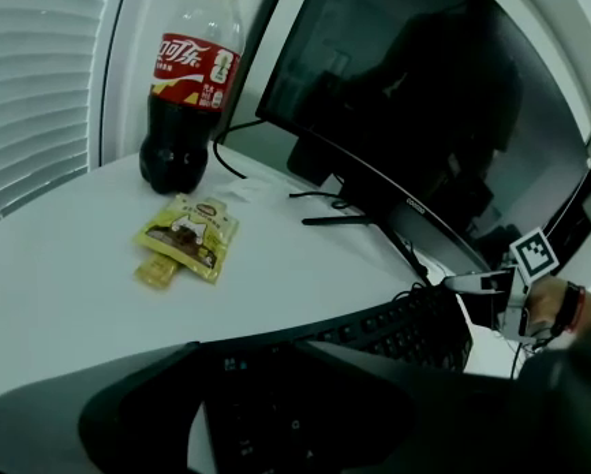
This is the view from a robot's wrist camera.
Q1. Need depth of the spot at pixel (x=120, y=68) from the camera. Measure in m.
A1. The camera is 0.160 m from the spot at pixel (x=120, y=68).

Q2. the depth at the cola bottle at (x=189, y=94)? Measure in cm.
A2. That's 14.6 cm.

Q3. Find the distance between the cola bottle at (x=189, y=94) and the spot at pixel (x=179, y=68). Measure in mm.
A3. It comes to 25 mm.

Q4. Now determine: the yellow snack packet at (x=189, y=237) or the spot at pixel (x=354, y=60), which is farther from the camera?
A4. That's the spot at pixel (x=354, y=60).

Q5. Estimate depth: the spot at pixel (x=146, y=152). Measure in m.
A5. It's 0.174 m away.

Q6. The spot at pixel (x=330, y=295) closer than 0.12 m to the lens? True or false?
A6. False

